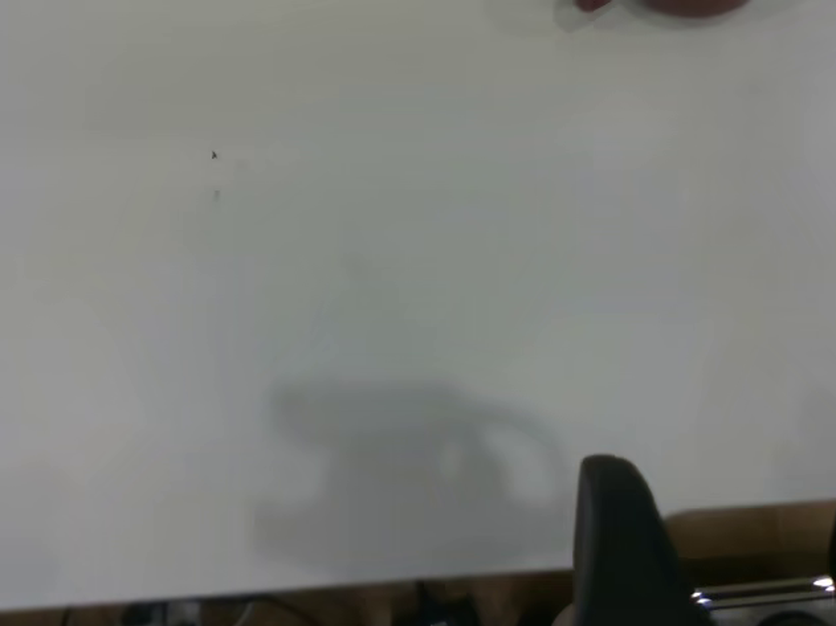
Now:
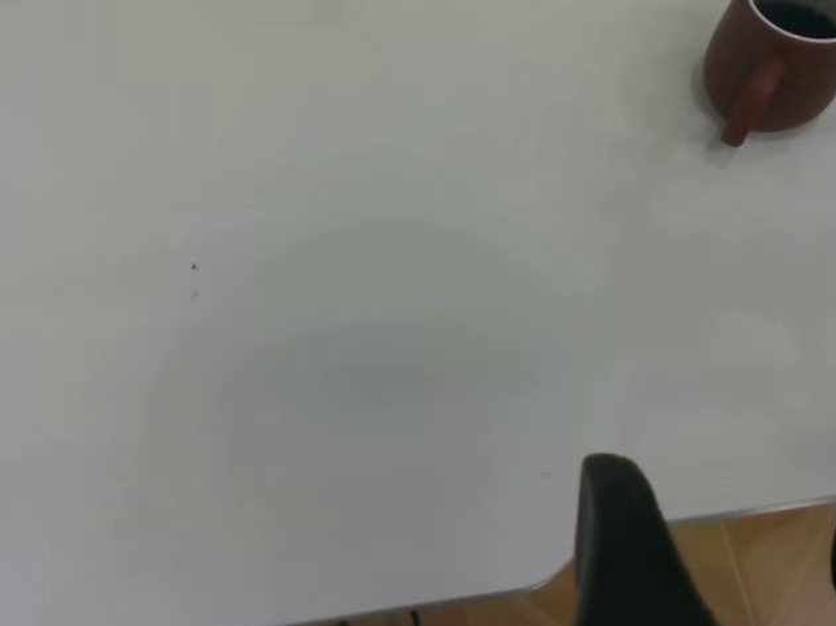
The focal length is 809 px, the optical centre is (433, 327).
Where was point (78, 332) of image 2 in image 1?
[83, 233]
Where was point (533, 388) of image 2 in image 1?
[608, 339]
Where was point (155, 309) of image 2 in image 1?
[170, 208]
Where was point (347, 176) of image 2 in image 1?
[401, 35]
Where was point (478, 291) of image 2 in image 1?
[555, 210]
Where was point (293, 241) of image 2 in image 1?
[332, 126]
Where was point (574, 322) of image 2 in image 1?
[666, 258]
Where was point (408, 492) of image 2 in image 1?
[458, 452]
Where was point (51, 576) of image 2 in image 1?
[79, 514]
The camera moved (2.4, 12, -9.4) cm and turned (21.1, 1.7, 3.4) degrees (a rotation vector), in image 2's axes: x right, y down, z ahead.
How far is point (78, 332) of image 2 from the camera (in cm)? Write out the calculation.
Match in image 1: (83, 233)
Lens distortion: small
Corrected for the turn = (83, 233) rotated by (-21.1, -1.7, -3.4) degrees = (46, 560)
Shift in y = 560 - 332 = 228 px
Pixels from centre = 560 - 327 = 233 px
Depth = (focal length * move down - pixels from centre * move ahead) / shift = (809 * 12 - 233 * (-9.4)) / 228 = (9708 - (-2190.2)) / 228 = 11898.2 / 228 = 52.2 cm
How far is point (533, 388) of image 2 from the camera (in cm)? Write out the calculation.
Match in image 1: (608, 339)
Lens distortion: small
Corrected for the turn = (608, 339) rotated by (-21.1, -1.7, -3.4) degrees = (605, 641)
Shift in y = 641 - 388 = 253 px
Pixels from centre = 641 - 327 = 314 px
Depth = (focal length * move down - pixels from centre * move ahead) / shift = (809 * 12 - 314 * (-9.4)) / 253 = (9708 - (-2951.6)) / 253 = 12659.6 / 253 = 50.0 cm
